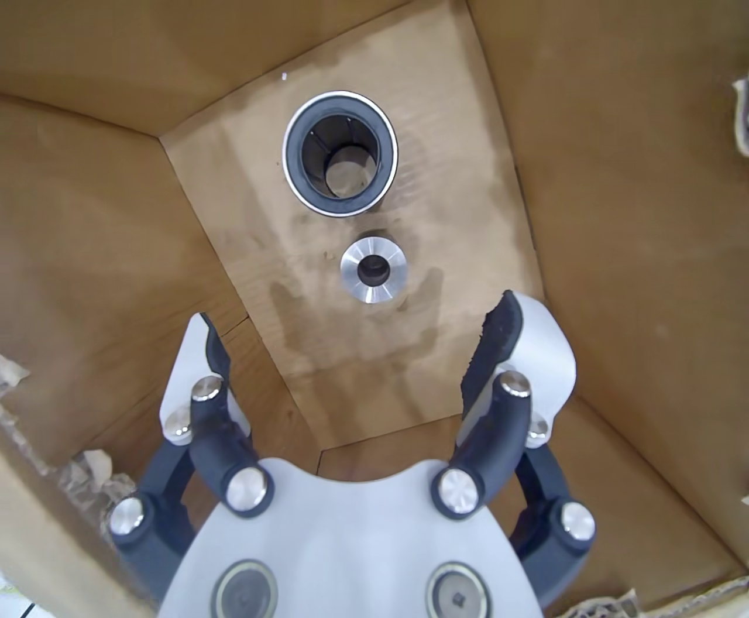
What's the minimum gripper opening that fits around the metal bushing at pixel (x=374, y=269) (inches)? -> 1.4
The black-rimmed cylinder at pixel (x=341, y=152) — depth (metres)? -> 0.179
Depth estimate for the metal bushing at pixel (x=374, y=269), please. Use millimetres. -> 154
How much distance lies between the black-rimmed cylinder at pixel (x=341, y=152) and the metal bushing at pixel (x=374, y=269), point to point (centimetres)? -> 8.5
